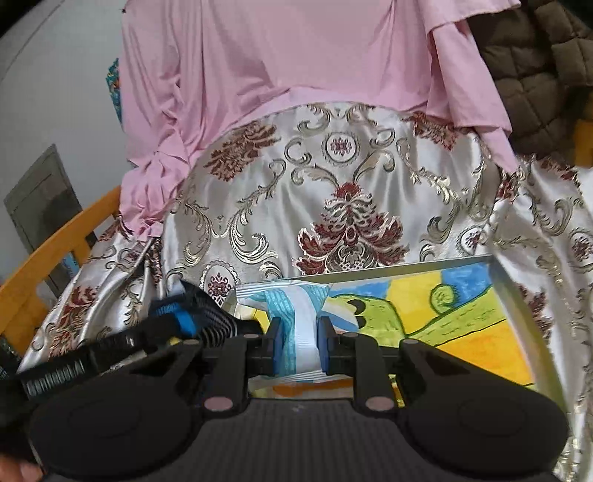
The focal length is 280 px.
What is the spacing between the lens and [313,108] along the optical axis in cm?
46.8

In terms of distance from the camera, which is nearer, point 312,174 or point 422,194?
point 422,194

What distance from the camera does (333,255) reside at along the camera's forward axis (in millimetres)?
383

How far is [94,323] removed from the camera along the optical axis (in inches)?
10.62

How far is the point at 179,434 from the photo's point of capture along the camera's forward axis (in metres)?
0.043

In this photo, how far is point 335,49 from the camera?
1.948ft

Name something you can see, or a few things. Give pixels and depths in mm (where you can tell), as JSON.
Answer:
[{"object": "pink cloth", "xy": [297, 55], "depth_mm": 600}, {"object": "brown quilted jacket", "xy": [537, 67]}]

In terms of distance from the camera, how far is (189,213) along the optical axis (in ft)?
1.412

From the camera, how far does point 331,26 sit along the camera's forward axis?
22.08 inches

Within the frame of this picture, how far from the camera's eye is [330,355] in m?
0.092

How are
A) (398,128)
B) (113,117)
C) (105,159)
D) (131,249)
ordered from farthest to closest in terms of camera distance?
(105,159)
(113,117)
(131,249)
(398,128)

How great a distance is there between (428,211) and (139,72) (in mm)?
948

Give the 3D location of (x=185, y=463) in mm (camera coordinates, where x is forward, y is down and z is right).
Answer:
(36, 37, -21)

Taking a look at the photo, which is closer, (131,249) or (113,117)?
(131,249)

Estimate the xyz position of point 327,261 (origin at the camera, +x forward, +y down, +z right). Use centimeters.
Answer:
(38.2, 0.5, 3.8)

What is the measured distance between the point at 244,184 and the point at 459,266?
0.332 metres

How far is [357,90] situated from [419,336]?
638 mm

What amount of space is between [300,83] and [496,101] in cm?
48.4
